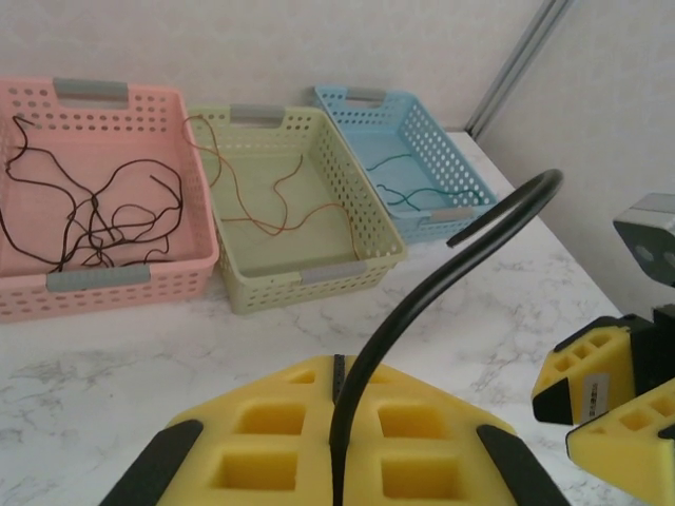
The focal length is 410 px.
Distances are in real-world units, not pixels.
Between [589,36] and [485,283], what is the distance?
49.9 centimetres

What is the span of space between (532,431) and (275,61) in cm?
61.9

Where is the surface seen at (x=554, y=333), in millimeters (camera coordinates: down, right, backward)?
(120, 323, -604)

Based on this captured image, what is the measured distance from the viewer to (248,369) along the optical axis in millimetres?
429

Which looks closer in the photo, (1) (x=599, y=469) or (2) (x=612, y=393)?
(1) (x=599, y=469)

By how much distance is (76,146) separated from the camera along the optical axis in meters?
0.535

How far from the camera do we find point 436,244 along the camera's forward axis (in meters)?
0.645

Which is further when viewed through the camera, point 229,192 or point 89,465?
point 229,192

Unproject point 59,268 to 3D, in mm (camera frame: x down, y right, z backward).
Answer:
(17, -287, -424)

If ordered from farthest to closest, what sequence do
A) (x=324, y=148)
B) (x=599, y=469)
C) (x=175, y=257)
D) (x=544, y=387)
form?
1. (x=324, y=148)
2. (x=175, y=257)
3. (x=544, y=387)
4. (x=599, y=469)

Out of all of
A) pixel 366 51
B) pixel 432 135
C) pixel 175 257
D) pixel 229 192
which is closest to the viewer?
pixel 175 257

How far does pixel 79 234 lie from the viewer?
0.459 meters

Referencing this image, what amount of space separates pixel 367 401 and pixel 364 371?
0.034ft

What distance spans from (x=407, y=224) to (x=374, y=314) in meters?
0.132

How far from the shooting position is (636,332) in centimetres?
21.0

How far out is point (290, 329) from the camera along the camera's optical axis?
474 mm

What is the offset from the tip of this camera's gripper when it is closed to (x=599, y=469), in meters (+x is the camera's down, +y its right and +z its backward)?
(0.063, 0.111, -0.078)

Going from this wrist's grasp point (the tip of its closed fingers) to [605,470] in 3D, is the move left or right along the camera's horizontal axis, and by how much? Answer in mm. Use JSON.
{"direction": "right", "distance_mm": 113}

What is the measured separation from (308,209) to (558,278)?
1.435ft

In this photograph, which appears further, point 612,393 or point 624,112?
point 624,112

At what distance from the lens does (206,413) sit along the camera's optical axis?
0.066 meters

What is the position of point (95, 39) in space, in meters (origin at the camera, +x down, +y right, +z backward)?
(-0.263, -0.297, -0.503)

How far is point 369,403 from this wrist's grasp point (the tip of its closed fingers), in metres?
0.026

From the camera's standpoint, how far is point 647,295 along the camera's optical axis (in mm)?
708

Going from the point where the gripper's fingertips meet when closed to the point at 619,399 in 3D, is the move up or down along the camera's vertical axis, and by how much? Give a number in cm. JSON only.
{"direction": "down", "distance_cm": 4.8}

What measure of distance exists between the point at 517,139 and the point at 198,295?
0.752m

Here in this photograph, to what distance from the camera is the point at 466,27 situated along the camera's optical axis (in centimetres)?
72.4
